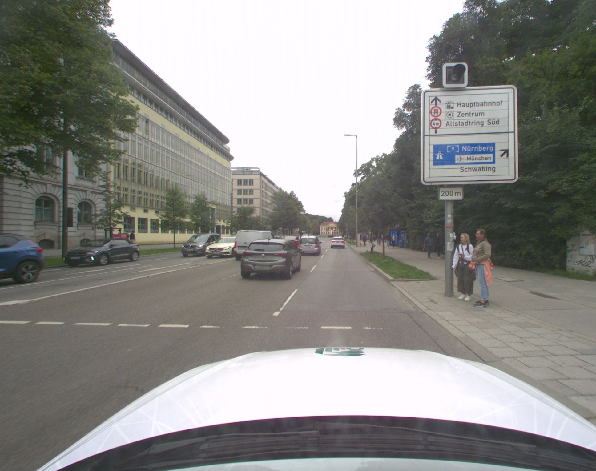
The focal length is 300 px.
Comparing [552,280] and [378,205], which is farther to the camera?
[378,205]

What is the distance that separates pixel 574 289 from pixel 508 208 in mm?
6565

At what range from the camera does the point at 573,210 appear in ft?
30.5

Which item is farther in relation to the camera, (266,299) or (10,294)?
(10,294)

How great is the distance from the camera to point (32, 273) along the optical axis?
36.6 ft

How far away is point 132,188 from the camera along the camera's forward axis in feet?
131

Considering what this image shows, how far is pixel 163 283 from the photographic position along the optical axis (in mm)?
9818

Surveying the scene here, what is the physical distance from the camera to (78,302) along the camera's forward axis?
735cm

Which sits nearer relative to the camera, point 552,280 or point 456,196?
point 456,196

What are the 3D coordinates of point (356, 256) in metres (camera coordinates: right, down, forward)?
(4.67, 1.62, 22.81)

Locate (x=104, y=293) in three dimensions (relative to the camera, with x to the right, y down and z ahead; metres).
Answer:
(-4.78, 1.45, 8.25)

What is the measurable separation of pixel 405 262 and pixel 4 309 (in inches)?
552

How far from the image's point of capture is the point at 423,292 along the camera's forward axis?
25.5 feet

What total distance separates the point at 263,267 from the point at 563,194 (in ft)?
38.0

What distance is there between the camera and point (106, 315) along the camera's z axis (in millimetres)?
6170

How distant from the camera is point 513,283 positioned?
853cm

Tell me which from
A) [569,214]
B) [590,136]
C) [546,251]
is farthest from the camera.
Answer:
[546,251]

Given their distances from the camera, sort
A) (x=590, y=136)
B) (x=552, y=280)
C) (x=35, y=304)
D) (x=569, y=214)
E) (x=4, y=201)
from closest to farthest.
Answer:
(x=590, y=136), (x=35, y=304), (x=552, y=280), (x=569, y=214), (x=4, y=201)

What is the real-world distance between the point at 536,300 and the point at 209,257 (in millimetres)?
19505

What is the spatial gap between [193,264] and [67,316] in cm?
1013

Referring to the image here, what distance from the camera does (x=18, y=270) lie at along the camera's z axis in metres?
10.8

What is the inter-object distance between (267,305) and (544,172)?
11.2 m

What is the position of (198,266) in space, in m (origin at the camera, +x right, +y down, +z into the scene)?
(-4.63, 1.45, 15.09)
